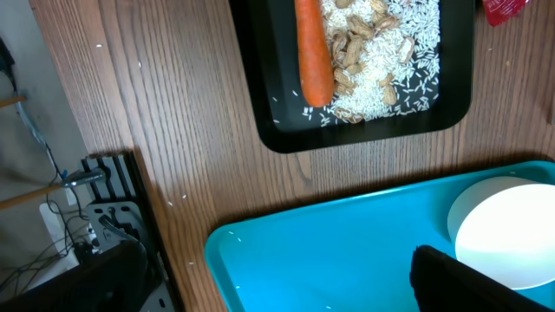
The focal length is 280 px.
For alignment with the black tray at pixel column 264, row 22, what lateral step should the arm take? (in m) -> I'd say 0.013 m left.
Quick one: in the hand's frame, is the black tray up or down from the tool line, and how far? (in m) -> Go 0.070 m up.
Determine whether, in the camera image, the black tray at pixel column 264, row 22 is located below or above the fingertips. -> The black tray at pixel column 264, row 22 appears above the fingertips in the camera image.
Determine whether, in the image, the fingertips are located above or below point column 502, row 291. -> In the image, the fingertips are above point column 502, row 291.
